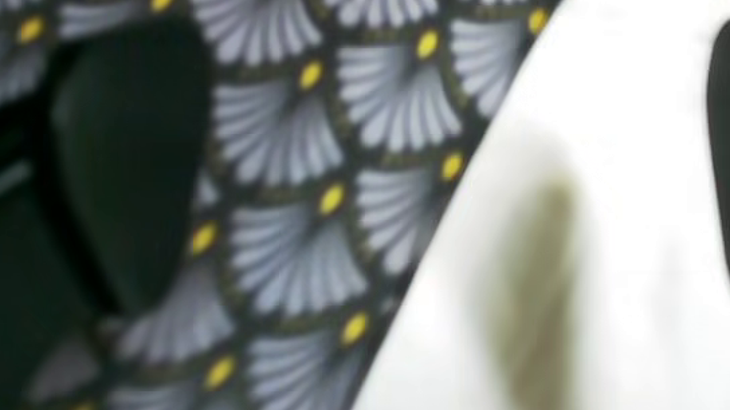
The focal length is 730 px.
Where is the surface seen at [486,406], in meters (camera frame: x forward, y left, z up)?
(0.168, -0.028, -0.045)

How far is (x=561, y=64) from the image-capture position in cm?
16.5

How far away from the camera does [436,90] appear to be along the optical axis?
16.5 centimetres

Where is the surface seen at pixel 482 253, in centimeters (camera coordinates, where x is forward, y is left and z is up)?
(16.7, -2.7, -1.1)

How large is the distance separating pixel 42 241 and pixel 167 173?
0.02 meters

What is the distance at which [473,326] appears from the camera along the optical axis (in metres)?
0.17

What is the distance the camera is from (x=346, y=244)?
167 mm

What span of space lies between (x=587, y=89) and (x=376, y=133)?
51 mm

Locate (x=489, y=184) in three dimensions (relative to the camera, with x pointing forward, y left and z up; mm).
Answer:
(166, -29, 5)

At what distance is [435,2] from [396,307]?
70mm

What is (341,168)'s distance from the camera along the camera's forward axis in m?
0.17

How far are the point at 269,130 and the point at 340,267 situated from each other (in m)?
0.03

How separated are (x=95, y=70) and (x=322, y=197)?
0.300ft

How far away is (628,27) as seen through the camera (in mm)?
165

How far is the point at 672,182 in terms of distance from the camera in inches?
6.53

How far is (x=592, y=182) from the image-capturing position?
0.17 metres

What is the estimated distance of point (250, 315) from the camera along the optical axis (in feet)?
0.55

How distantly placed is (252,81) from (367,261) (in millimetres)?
48
